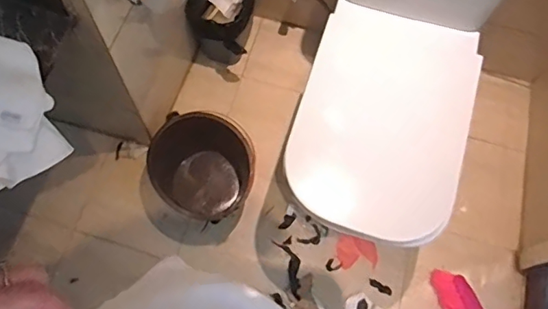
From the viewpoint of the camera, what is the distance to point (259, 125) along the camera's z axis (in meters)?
1.522

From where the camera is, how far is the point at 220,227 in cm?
140.6

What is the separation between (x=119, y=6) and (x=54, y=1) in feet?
0.429

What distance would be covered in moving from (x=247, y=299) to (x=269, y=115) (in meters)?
0.982

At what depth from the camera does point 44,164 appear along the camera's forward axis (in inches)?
31.26

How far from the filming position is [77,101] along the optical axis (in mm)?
1167

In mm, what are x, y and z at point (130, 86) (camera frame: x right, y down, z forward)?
(-352, -166, 1200)

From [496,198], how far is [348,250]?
1.468 feet

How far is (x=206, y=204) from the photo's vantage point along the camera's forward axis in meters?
1.419

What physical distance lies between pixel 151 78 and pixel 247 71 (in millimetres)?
354

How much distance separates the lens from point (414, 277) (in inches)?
53.54

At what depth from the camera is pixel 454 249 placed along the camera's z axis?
4.665 feet

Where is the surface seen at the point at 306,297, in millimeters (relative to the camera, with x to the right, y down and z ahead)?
(79, 358, 1338)

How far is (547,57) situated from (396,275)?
740mm

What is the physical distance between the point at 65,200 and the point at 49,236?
0.331ft

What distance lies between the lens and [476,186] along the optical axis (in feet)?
4.963

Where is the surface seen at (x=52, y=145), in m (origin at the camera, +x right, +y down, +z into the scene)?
(-0.362, -0.015, 0.806)

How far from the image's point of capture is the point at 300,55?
1.566 metres
